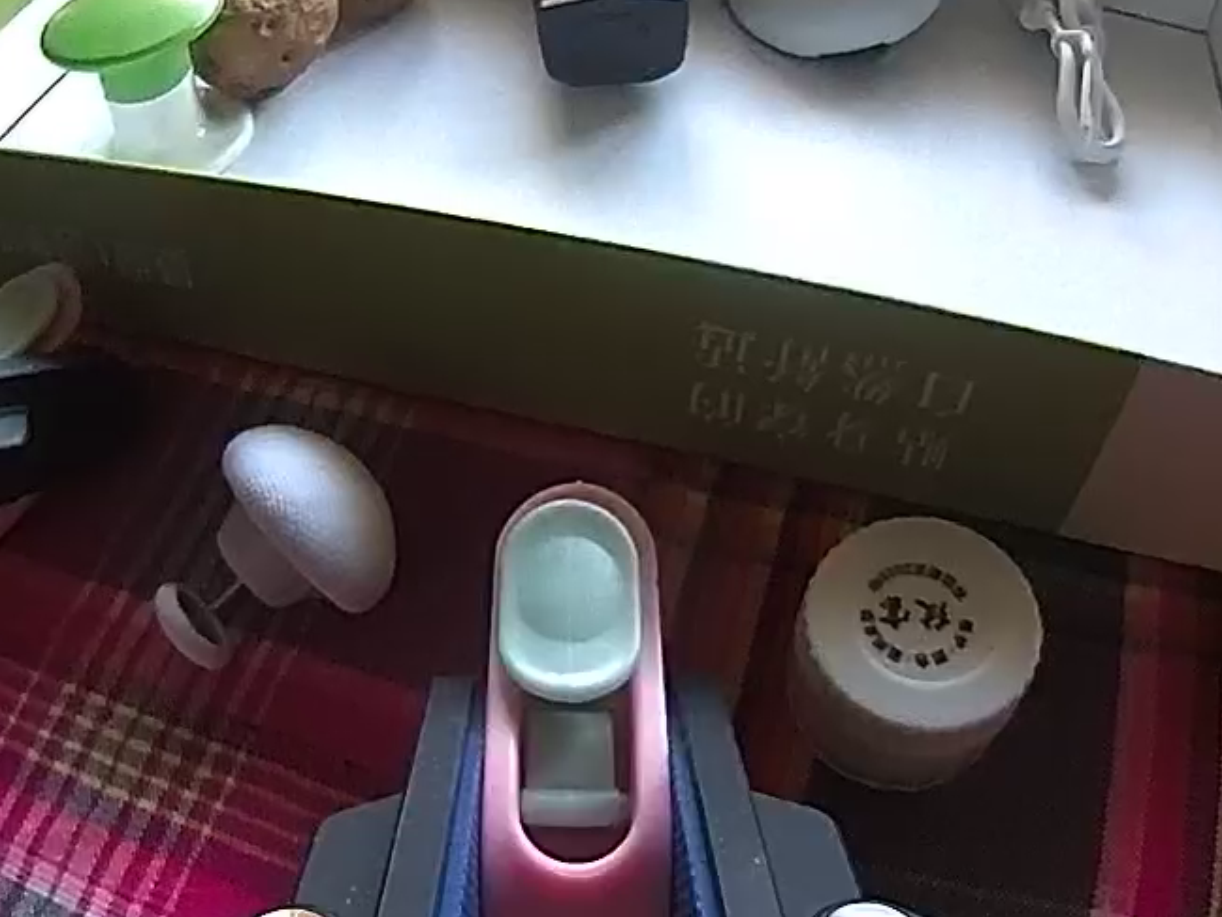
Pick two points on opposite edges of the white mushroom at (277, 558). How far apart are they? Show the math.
Physical size ≈ 2.0 cm
Endpoints: (219, 531), (374, 604)
Apparent size = sqrt((374 - 219)^2 + (604 - 531)^2) = 171 px
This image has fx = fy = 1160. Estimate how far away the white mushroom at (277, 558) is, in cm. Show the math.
Depth = focal length * physical size / apparent size = 1160 * 2.0 / 171 = 13.6 cm
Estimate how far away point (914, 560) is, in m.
0.12
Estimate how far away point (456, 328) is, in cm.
14.8
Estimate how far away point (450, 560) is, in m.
0.15
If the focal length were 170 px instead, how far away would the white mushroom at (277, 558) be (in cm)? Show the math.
Depth = focal length * physical size / apparent size = 170 * 2.0 / 171 = 2.0 cm
